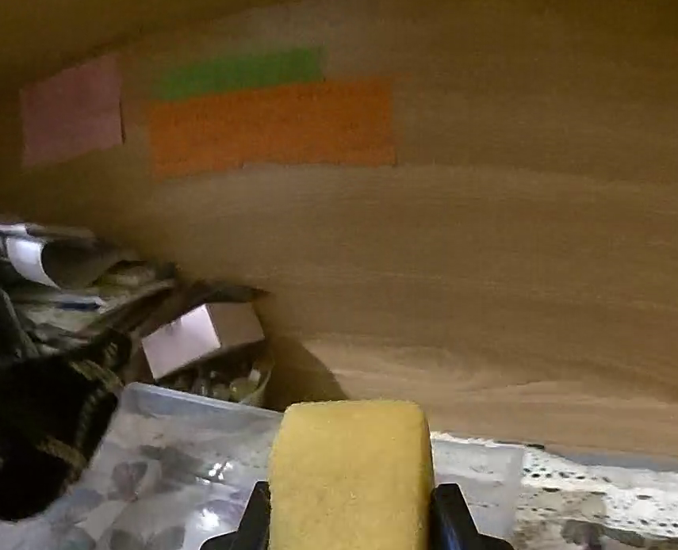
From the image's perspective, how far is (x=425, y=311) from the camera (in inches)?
14.27

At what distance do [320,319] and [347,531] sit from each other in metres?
0.302

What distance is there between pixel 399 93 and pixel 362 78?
28 mm

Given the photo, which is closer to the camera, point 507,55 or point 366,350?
point 507,55

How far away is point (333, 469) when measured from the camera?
0.106 meters

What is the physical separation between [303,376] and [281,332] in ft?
0.140

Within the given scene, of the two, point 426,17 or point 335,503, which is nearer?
point 335,503

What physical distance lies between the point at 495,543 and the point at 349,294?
29.7cm

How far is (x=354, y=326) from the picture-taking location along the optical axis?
15.24 inches

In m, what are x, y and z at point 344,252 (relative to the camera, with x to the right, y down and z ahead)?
(0.004, -0.017, 0.370)

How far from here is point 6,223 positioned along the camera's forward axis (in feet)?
1.010

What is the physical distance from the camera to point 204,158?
1.249ft

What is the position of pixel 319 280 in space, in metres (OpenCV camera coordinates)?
(-0.015, 0.004, 0.384)

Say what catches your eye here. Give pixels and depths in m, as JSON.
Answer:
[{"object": "yellow sponge", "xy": [351, 520], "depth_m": 0.095}, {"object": "pouch", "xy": [42, 441], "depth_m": 0.151}]

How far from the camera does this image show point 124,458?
318 mm

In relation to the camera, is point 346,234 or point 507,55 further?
point 346,234

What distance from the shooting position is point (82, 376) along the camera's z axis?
6.98 inches

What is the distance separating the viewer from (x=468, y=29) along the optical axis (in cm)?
28.6
